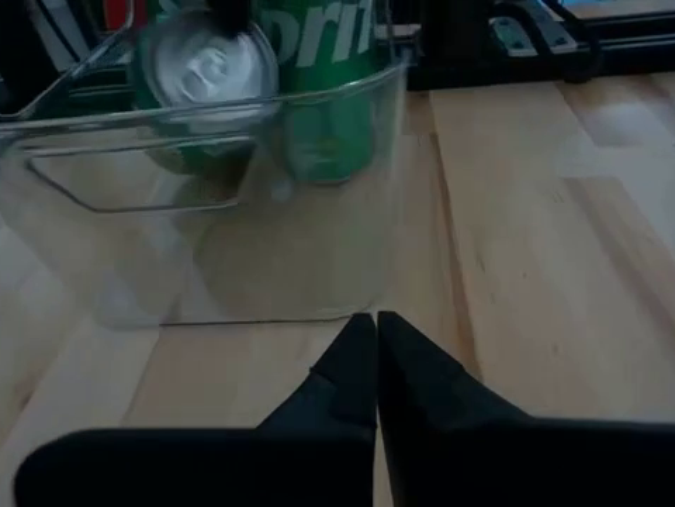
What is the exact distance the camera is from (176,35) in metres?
0.18

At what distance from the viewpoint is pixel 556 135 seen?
29.7 centimetres

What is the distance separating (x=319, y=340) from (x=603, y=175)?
0.618 ft

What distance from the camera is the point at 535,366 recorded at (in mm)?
175

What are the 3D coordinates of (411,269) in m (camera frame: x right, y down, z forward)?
(0.035, 0.008, 0.220)

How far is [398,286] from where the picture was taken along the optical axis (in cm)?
21.3

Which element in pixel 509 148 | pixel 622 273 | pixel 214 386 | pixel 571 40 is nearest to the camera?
pixel 214 386

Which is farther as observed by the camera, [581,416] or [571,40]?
[571,40]

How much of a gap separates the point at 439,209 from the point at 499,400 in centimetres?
19.5

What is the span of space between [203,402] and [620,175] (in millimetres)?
248

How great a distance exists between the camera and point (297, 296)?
20.0cm

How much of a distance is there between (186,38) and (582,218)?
0.674ft

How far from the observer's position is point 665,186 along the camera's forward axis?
0.25 m

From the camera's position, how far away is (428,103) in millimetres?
351

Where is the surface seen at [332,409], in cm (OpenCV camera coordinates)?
(-0.1, 2.1, 6.3)

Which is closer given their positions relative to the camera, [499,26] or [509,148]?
[509,148]

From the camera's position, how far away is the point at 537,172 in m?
0.27

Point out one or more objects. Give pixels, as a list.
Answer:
- tray (218,211)
